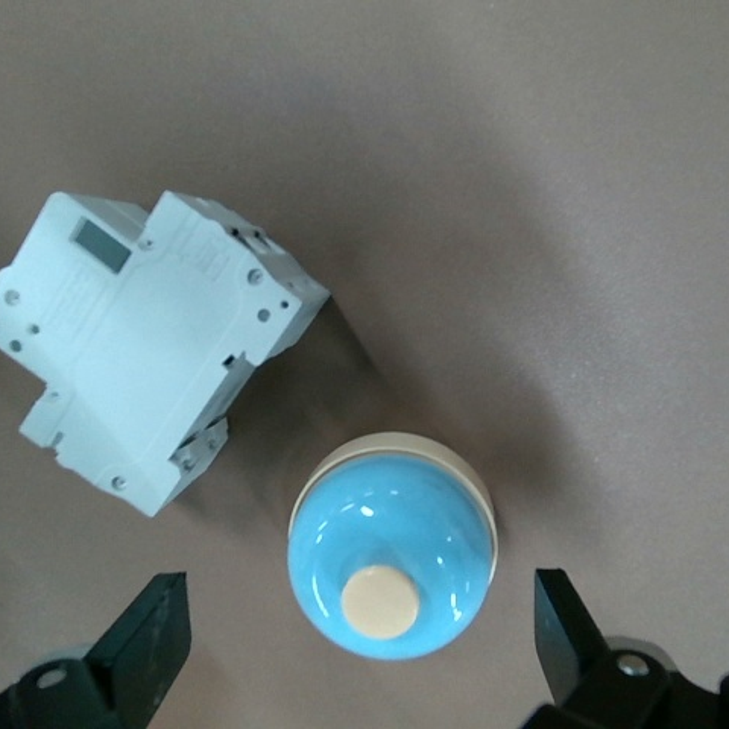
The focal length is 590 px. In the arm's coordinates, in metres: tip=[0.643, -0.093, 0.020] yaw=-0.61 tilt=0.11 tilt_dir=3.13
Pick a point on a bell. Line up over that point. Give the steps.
Bell: at (392, 562)
Spot straight below the gripper: (361, 580)
Error right in the image ≈ 0.010 m
Error up in the image ≈ 0.012 m
Image right, in the arm's axes = (cos(yaw), sin(yaw)) = (cos(-0.61), sin(-0.61)) = (0.820, -0.573)
Image up, in the arm's axes = (-sin(yaw), cos(yaw)) = (0.573, 0.820)
Move = error right × image right + error up × image up = 0.010 × (0.820, -0.573) + 0.012 × (0.573, 0.820) = (0.015, 0.004) m
Goal = tip + move = (0.643, -0.093) + (0.015, 0.004) = (0.658, -0.089) m
Distance to move = √(0.015² + 0.004²) = 0.016 m
Lined up already (within 0.02 m)? 0.016 < 0.02, so yes
